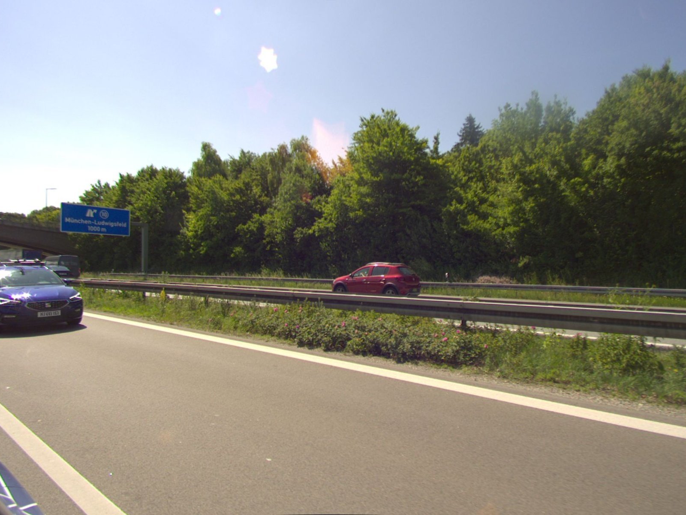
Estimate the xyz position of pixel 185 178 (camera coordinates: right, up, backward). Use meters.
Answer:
(-23.84, 11.60, -63.81)

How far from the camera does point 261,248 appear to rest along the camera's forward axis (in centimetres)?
4472

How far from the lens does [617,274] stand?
24970 millimetres

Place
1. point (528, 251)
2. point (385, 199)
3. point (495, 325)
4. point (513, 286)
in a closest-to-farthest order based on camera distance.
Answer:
point (495, 325) < point (513, 286) < point (528, 251) < point (385, 199)

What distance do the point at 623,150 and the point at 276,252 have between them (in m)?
30.8

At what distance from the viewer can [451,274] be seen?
15654 millimetres

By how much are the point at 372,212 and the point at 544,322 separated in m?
30.2

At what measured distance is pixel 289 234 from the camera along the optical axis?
4052cm

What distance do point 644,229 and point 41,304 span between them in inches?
1100

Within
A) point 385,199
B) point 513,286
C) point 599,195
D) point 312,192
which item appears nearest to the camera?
point 513,286

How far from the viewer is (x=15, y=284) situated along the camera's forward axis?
1160 centimetres

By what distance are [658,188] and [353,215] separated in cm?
1993

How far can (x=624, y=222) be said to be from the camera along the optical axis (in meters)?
24.6

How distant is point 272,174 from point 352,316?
45.9 meters

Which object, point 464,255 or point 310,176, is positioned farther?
point 310,176

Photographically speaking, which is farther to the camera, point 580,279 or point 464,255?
point 464,255

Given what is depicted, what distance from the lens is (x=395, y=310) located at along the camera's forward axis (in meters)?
7.78

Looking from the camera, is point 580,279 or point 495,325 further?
point 580,279

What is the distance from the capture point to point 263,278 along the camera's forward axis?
38.1 m

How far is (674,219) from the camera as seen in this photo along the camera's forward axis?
2355cm

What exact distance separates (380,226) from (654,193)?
18708mm

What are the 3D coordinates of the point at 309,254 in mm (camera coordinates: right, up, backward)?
(-3132, 274, -40139)

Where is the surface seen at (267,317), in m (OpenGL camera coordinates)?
(-1.92, -1.46, -10.77)
